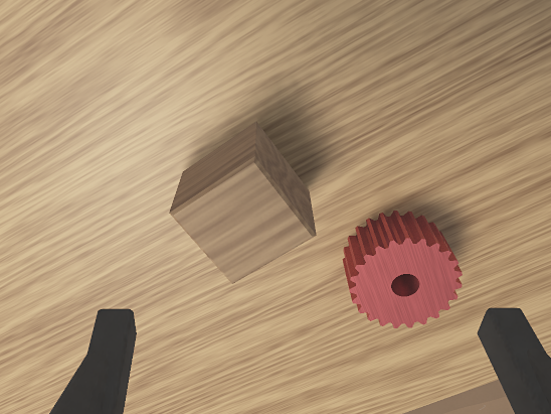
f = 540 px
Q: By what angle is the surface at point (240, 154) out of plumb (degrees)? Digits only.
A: 0
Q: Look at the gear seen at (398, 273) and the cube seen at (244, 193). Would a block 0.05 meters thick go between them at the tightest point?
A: no
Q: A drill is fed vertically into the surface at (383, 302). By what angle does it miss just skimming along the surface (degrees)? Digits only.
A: 90
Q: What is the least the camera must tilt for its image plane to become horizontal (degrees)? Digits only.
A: 28
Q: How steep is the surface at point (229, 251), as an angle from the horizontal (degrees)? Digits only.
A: 0
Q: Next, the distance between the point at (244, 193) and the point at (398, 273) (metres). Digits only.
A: 0.06
